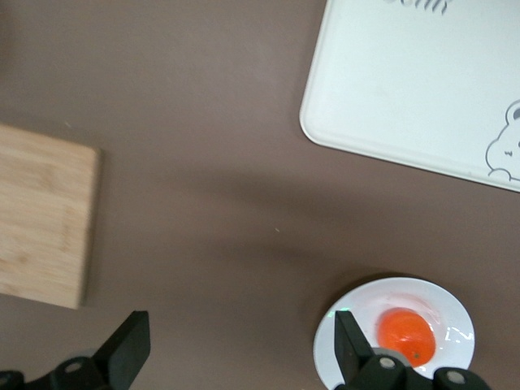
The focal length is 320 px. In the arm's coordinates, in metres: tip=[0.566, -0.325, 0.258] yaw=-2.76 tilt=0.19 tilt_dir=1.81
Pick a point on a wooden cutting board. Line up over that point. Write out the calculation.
Wooden cutting board: pixel (47, 174)
Spot straight below the gripper: (260, 190)
Offset right in the picture: about -0.277 m
Offset up in the picture: about 0.029 m
Picture right, in the arm's axes = (cos(yaw), sin(yaw)) = (cos(-2.76), sin(-2.76)) = (-0.928, -0.372)
Picture up, in the arm's axes = (-sin(yaw), cos(yaw)) = (0.372, -0.928)
Move = offset right * picture right + offset up * picture up = -0.277 * (-0.928, -0.372) + 0.029 * (0.372, -0.928) = (0.268, 0.076) m
Goal = tip + move = (0.566, -0.325) + (0.268, 0.076) = (0.834, -0.249) m
Distance to move = sqrt(0.268^2 + 0.076^2) = 0.279 m
Already lined up (within 0.02 m)? 0.279 >= 0.02, so no
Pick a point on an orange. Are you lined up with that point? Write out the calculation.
Orange: pixel (405, 332)
Spot straight below the gripper: (260, 190)
Offset right in the picture: about 0.198 m
Offset up in the picture: about -0.196 m
Picture right, in the arm's axes = (cos(yaw), sin(yaw)) = (cos(-2.76), sin(-2.76)) = (-0.928, -0.372)
Picture up, in the arm's axes = (-sin(yaw), cos(yaw)) = (0.372, -0.928)
Move = offset right * picture right + offset up * picture up = 0.198 * (-0.928, -0.372) + (-0.196) * (0.372, -0.928) = (-0.257, 0.108) m
Goal = tip + move = (0.566, -0.325) + (-0.257, 0.108) = (0.309, -0.217) m
Distance to move = sqrt((-0.257)^2 + 0.108^2) = 0.279 m
Lined up (within 0.02 m)? 0.279 >= 0.02, so no
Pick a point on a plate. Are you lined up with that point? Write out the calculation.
Plate: pixel (376, 296)
Spot straight below the gripper: (260, 190)
Offset right in the picture: about 0.165 m
Offset up in the picture: about -0.156 m
Picture right, in the arm's axes = (cos(yaw), sin(yaw)) = (cos(-2.76), sin(-2.76)) = (-0.928, -0.372)
Picture up, in the arm's axes = (-sin(yaw), cos(yaw)) = (0.372, -0.928)
Move = offset right * picture right + offset up * picture up = 0.165 * (-0.928, -0.372) + (-0.156) * (0.372, -0.928) = (-0.211, 0.083) m
Goal = tip + move = (0.566, -0.325) + (-0.211, 0.083) = (0.355, -0.242) m
Distance to move = sqrt((-0.211)^2 + 0.083^2) = 0.227 m
Lined up (within 0.02 m)? 0.227 >= 0.02, so no
